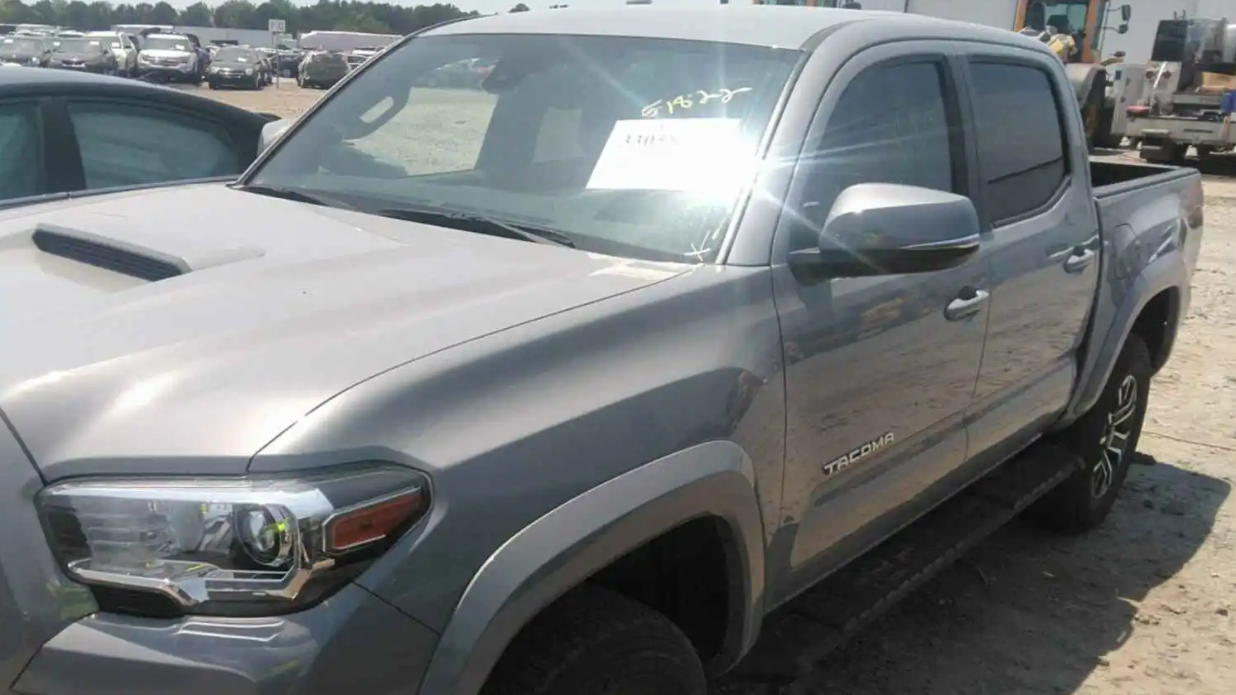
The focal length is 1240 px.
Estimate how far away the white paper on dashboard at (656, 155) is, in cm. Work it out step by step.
Edge pixels: (599, 155), (746, 155)
Physical size ≈ 34.0 cm
Size in pixels = 746 − 599 = 147 px
Depth = focal length × physical size ÷ size in pixels = 1240 × 34.0 ÷ 147 = 286.8 cm
